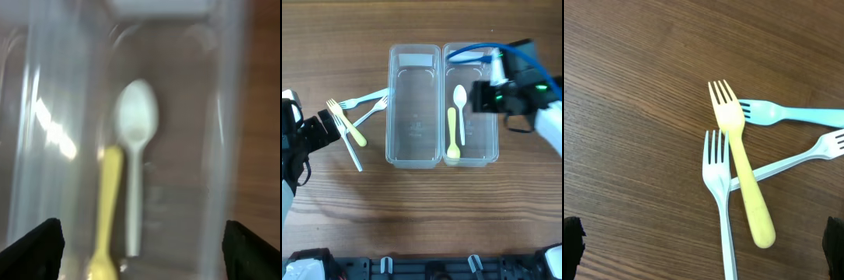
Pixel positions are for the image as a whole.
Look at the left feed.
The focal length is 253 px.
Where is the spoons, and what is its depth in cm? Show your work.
Pixel: (136, 148)
Edge pixels: (137, 79), (137, 255)
Size in the image = 255 - 79 = 176 px
Physical size ≈ 17.6 cm
Depth = focal length · physical size / size in the image = 253 · 17.6 / 176 = 25.3 cm
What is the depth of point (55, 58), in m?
0.280
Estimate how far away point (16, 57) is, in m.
0.293
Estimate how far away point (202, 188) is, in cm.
23.9
